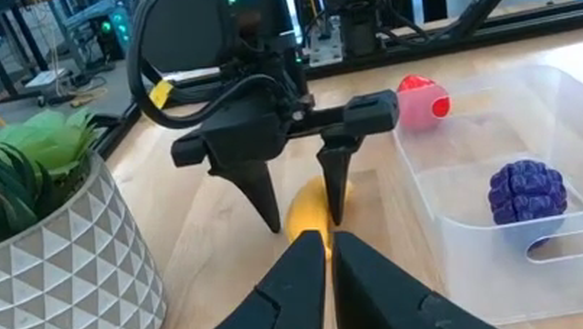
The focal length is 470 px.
Relative to the camera, is the spot at [508, 61] nearer than the spot at [151, 226]? Answer: no
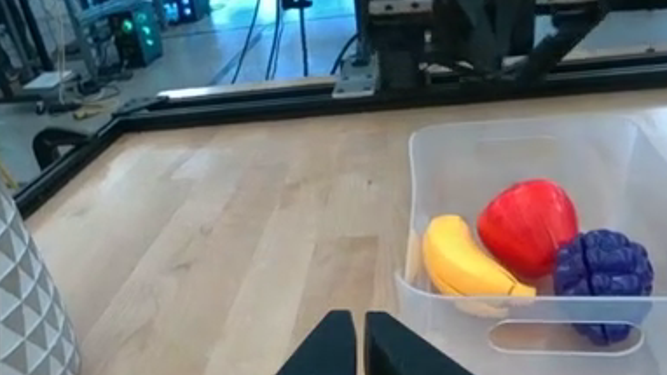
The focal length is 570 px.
Relative to the camera, is the spot at [529, 215] nearer than the spot at [334, 232]? Answer: yes
